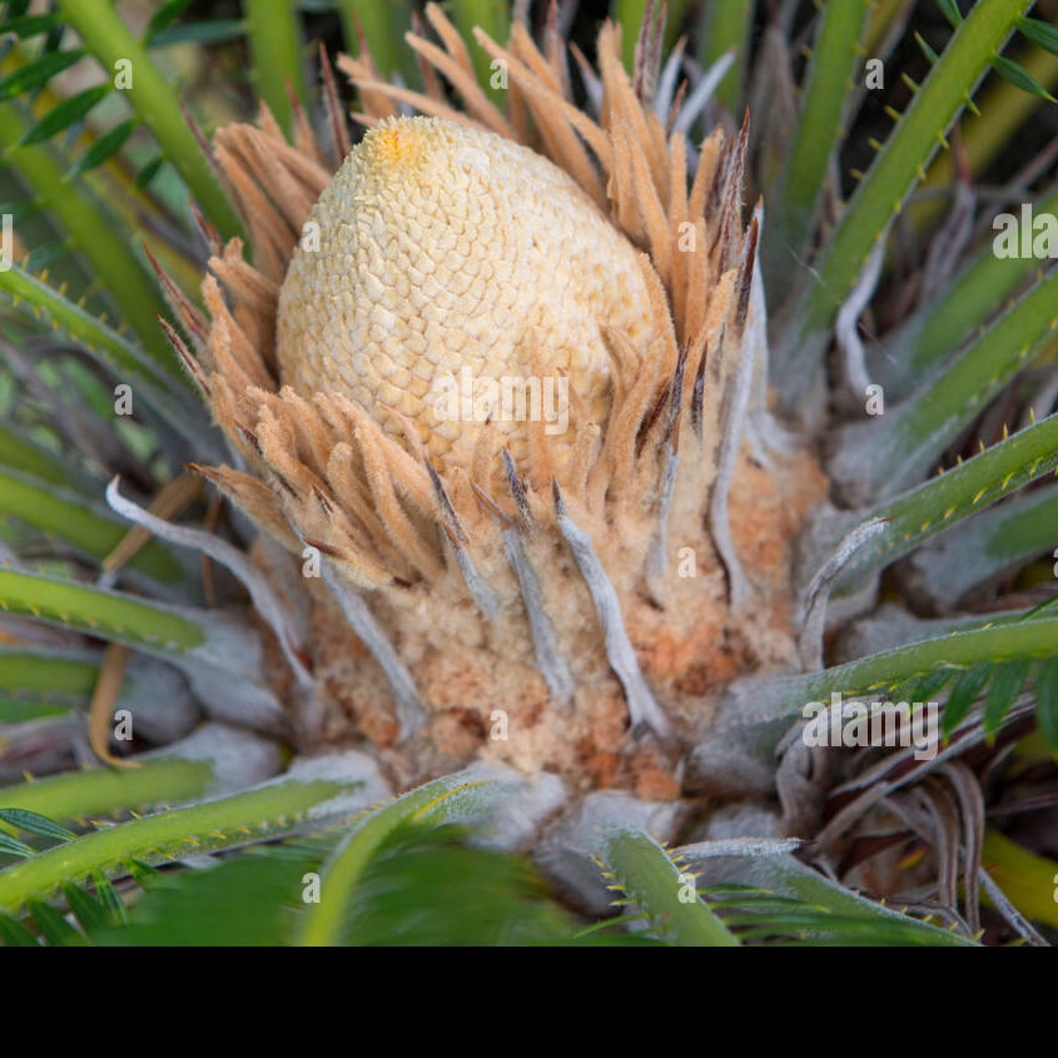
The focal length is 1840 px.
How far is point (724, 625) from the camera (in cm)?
61.1
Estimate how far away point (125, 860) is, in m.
0.520
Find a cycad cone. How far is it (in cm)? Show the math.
Pixel: (475, 488)
Endpoints: (430, 6), (586, 788)
Apparent size = √((586 − 430)² + (788 − 6)²) = 797 px
Real size ≈ 25.0 cm
Depth = focal length × real size ÷ apparent size = 1840 × 25.0 ÷ 797 = 57.7 cm
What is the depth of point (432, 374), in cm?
55.3
